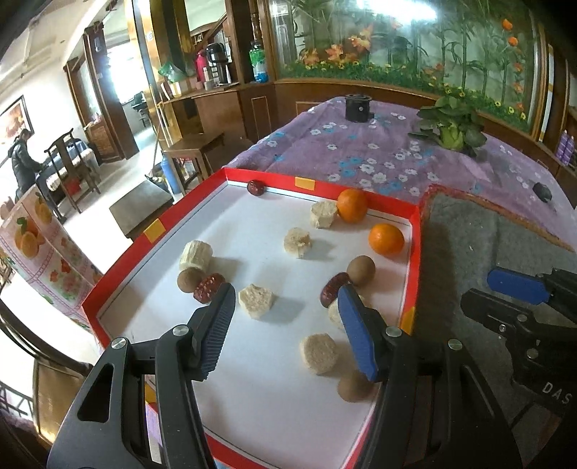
Pixel (287,284) appears at a camera distance of 183 millimetres.
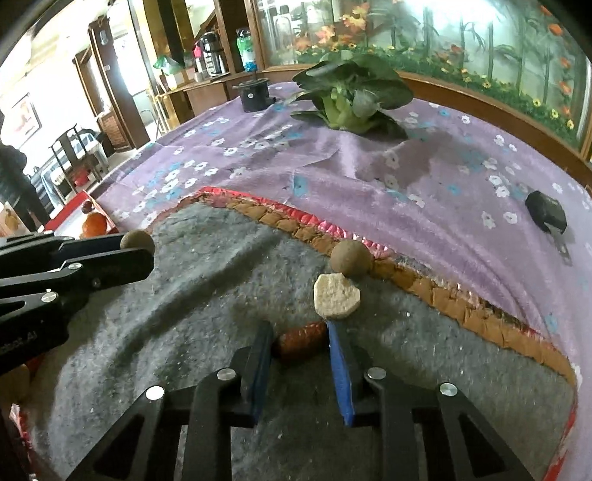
Pixel (455,442) appears at a camera distance of 36 millimetres.
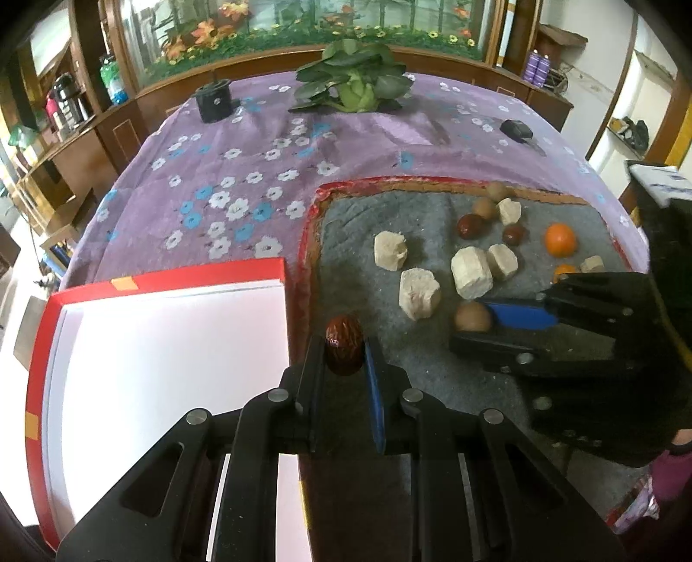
Pixel (170,306) appears at a camera distance of 166 millimetres.
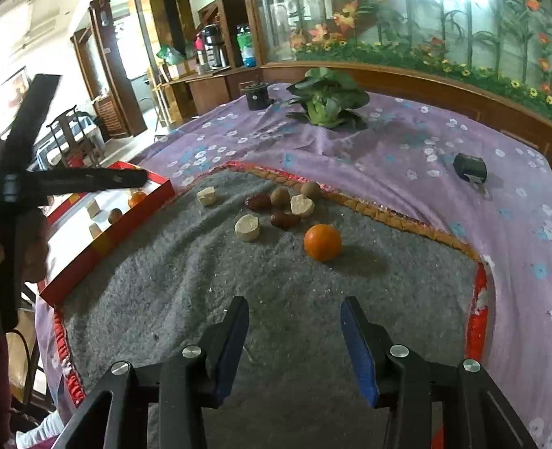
Pixel (84,254) appears at a camera distance of 258 millimetres.
